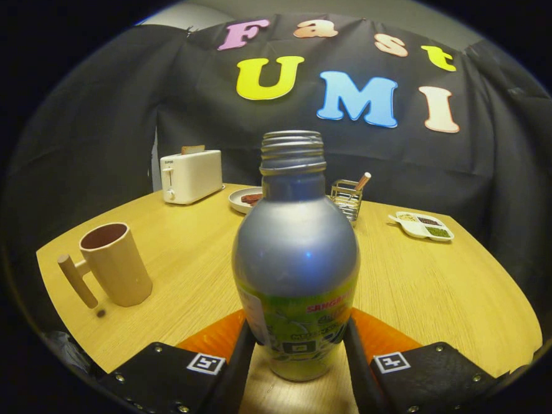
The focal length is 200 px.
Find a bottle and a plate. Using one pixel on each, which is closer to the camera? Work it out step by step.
Bottle: pixel (295, 244), depth: about 7.3 cm
Plate: pixel (242, 207), depth: about 47.9 cm
Depths: 7.3 < 47.9
Closer: bottle
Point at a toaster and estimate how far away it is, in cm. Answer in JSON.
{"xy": [189, 169], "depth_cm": 51.7}
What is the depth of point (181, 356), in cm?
6.1
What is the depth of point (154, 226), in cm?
40.2
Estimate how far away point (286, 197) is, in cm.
7.9
